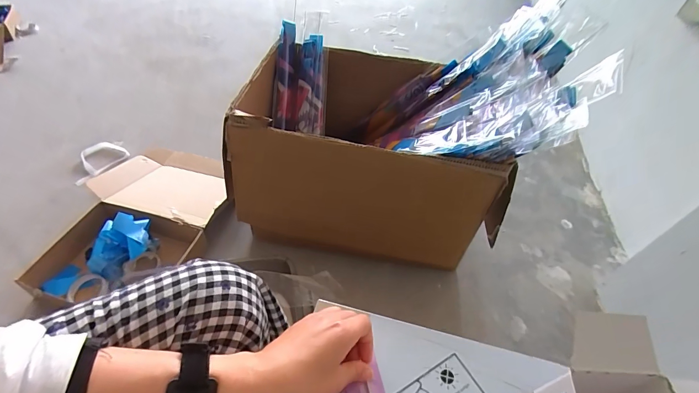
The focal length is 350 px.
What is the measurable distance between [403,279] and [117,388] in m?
0.793

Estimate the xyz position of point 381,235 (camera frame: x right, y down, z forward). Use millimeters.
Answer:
(82, 100, 875)

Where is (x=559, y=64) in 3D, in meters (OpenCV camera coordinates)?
(0.432, -0.271, 0.713)

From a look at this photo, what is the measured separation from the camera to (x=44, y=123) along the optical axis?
168.4cm

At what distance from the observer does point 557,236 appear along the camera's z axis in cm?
110.8

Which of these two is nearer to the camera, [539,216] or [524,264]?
[524,264]

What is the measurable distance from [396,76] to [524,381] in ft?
2.738

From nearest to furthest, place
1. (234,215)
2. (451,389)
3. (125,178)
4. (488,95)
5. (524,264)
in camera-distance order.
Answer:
(451,389) < (488,95) < (234,215) < (524,264) < (125,178)

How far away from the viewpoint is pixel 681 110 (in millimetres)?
1216

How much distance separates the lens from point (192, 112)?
167.5cm

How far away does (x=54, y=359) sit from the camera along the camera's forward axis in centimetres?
24.4

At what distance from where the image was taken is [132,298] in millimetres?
312

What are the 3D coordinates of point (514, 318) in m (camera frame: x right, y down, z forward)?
(0.451, 0.332, 0.944)

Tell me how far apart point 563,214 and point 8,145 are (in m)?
2.402

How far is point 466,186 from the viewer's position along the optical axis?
74.8 cm

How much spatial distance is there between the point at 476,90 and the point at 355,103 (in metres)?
0.412

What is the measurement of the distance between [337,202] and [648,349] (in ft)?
2.014

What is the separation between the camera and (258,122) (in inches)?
27.53

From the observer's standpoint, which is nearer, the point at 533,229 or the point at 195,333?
the point at 195,333

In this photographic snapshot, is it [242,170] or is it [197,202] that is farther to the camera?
[197,202]

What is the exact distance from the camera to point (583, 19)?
2.285 feet

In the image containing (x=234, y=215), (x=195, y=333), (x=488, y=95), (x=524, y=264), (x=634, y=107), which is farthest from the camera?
(x=634, y=107)

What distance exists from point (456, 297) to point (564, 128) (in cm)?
51.4
